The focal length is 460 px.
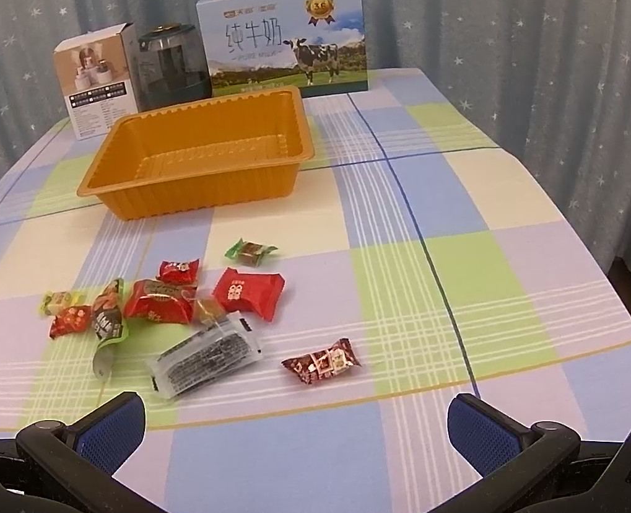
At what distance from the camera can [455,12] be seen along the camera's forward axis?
885mm

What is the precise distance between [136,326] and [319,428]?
19.4 cm

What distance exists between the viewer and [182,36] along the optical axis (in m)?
0.702

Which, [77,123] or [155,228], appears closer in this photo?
[155,228]

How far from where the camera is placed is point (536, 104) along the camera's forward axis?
1099mm

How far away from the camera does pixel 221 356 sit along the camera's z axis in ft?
1.092

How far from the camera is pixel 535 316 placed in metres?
0.356

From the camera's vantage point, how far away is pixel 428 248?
1.442 ft

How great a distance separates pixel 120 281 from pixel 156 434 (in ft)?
0.545

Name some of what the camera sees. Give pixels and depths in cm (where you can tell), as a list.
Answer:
- clear packet [205, 355]
- lone dark-red candy [321, 361]: 32.7 cm

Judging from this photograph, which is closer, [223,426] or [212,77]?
[223,426]

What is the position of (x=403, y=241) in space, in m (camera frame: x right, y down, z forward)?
(0.087, -0.015, 0.453)

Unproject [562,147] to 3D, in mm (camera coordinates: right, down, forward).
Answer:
(704, -318, 1164)

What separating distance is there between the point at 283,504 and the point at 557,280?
0.306 meters

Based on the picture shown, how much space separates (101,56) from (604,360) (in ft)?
2.711

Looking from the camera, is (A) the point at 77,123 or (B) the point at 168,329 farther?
(A) the point at 77,123

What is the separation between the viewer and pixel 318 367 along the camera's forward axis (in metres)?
0.324

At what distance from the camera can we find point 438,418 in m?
0.296
